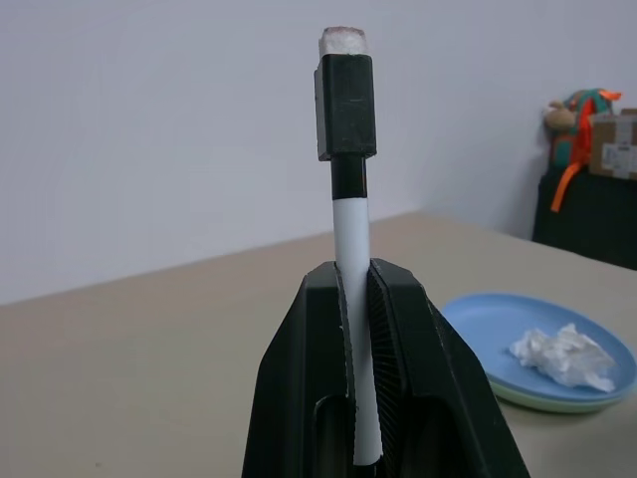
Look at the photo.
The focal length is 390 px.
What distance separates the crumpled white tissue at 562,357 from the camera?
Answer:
36.7 centimetres
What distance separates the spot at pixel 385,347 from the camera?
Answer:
7.0 centimetres
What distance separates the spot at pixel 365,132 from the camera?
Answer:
9.6 centimetres
